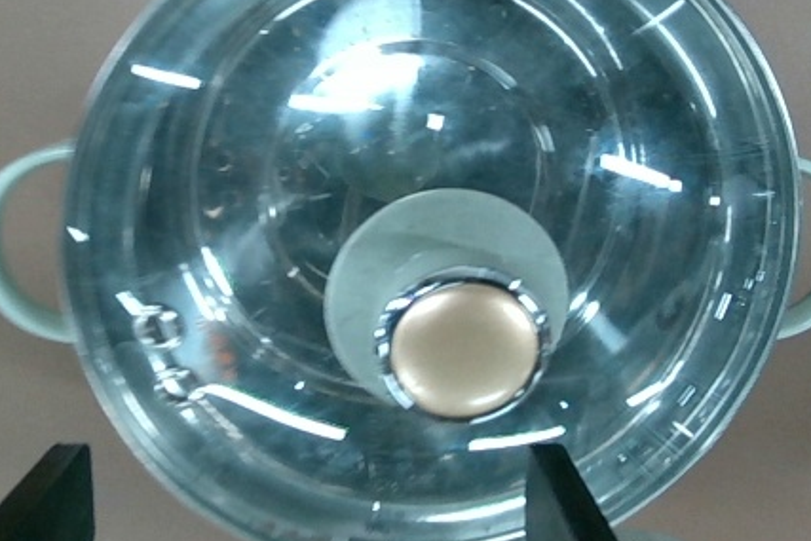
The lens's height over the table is 36.2 centimetres.
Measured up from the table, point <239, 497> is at 13.2 centimetres.
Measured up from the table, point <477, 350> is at 18.9 centimetres.
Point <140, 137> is 12.2 centimetres above the table.
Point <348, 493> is 12.3 centimetres above the table.
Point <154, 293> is 11.6 centimetres above the table.
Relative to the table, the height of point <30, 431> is 0.0 centimetres.
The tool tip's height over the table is 21.8 centimetres.
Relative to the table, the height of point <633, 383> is 12.3 centimetres.
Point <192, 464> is 13.0 centimetres above the table.
